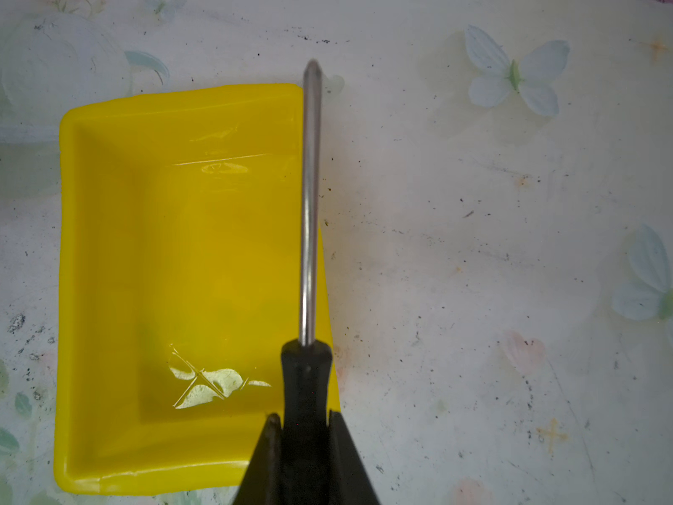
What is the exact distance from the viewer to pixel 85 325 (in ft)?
0.554

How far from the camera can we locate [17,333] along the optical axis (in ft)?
0.734

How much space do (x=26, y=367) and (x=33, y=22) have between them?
32.3 cm

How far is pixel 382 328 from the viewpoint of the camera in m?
0.253

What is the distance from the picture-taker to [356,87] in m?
0.286

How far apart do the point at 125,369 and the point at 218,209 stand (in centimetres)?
14.3

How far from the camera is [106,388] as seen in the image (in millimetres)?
181

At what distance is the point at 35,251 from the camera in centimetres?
23.5

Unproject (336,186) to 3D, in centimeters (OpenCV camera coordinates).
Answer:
(-0.2, -5.7, 26.8)

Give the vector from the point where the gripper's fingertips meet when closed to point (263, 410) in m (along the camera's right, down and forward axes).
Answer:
(-0.052, 0.072, 0.139)

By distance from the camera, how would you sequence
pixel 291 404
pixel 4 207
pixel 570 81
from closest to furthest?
pixel 291 404 < pixel 4 207 < pixel 570 81

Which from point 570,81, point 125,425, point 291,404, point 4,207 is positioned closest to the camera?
point 291,404

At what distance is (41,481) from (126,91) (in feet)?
1.117

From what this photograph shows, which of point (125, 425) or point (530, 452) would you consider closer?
point (125, 425)

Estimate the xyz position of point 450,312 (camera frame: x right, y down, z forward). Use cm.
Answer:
(9.8, 5.0, 26.1)

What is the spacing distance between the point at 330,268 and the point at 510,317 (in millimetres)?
163

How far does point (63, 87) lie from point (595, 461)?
58.0 cm

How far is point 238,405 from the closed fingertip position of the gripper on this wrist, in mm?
170

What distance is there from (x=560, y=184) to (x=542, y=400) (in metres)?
0.182

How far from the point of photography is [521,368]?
0.853 feet

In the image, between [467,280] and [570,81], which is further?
[570,81]

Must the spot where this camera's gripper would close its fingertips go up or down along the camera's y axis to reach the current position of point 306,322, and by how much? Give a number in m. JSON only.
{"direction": "up", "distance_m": 0.033}

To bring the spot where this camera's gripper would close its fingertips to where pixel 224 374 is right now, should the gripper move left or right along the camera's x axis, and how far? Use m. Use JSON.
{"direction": "left", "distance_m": 0.086}

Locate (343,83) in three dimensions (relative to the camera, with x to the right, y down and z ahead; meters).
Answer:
(0.004, -0.154, 0.285)

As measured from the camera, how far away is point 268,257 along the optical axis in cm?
25.0

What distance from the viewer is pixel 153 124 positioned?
204mm

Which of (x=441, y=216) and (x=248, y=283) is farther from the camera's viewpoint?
(x=441, y=216)
